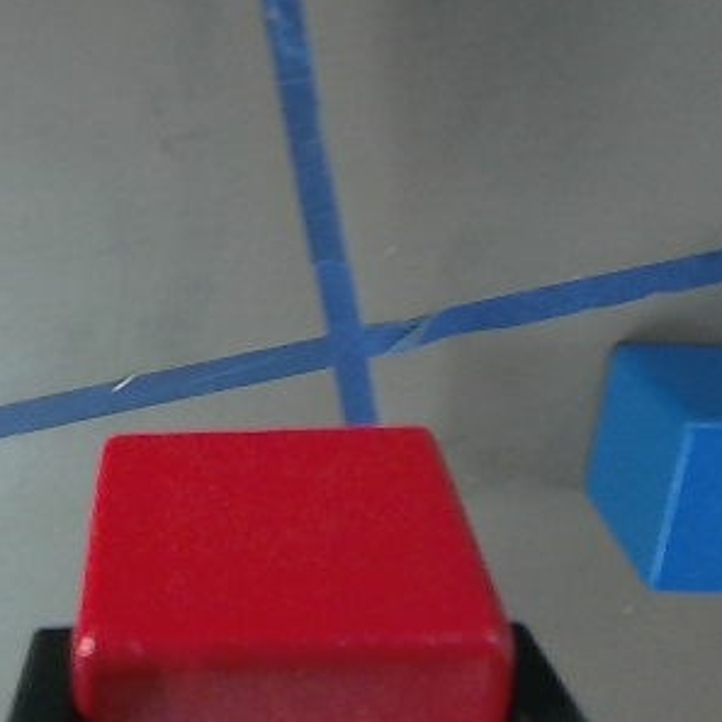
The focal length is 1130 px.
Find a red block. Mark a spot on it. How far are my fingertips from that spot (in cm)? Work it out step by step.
Where the fingertips would meet: pixel (277, 686), depth ≈ 16.0 cm
Red block: pixel (295, 655), depth ≈ 12.2 cm
Forward = object depth - fingertip depth = 12.2 - 16.0 = -3.8 cm
Right of the fingertips ≈ -0.1 cm
Down from the fingertips ≈ -1.7 cm
Total distance = √(forward² + right² + down²) = √((-3.8)² + (-0.1)² + (-1.7)²) = 4.2 cm
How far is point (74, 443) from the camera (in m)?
0.326
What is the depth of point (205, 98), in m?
0.292
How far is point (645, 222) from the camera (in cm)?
30.7
